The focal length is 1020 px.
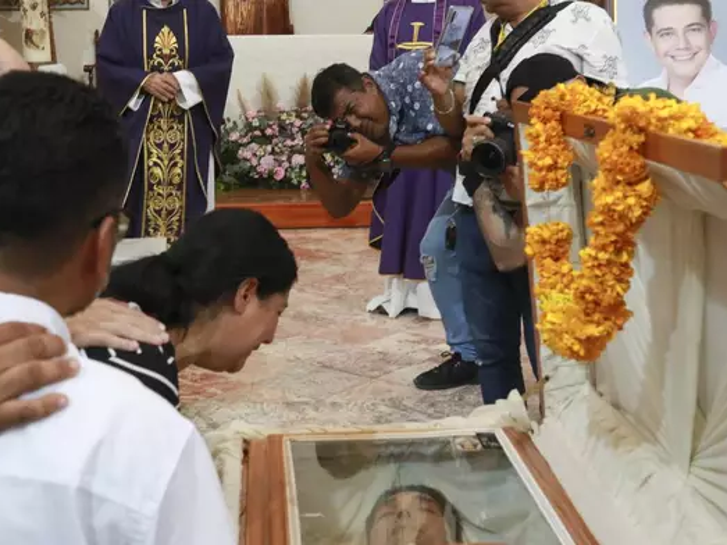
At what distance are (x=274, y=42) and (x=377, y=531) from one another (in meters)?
6.27

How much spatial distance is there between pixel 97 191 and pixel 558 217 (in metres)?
1.29

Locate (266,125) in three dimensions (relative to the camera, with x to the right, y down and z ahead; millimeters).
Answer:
(-707, -1066, 7420)

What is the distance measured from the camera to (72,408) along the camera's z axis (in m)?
0.92

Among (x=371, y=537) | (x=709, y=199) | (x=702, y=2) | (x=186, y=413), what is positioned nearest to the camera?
(x=709, y=199)

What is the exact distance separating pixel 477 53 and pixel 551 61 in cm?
38

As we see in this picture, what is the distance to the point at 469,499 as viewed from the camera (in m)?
1.99

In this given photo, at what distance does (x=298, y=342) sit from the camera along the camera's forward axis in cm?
459

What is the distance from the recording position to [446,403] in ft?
12.2

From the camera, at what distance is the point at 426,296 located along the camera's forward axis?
16.3ft

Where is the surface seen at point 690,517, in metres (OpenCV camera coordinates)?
(0.51, 0.38, 1.61)

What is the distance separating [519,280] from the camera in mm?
2783

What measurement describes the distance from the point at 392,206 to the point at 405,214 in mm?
78

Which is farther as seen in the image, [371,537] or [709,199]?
[371,537]

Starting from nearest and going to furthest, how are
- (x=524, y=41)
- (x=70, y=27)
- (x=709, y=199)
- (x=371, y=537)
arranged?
1. (x=709, y=199)
2. (x=371, y=537)
3. (x=524, y=41)
4. (x=70, y=27)

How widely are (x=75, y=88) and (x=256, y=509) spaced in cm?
107

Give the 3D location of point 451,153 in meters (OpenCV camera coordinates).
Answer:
(0.26, -0.35, 3.00)

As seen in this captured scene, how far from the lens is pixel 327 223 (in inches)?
291

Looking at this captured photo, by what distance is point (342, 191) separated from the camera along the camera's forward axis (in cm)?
305

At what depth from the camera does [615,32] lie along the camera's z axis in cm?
253

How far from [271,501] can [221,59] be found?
3538 mm

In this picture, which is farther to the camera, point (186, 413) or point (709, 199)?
point (186, 413)
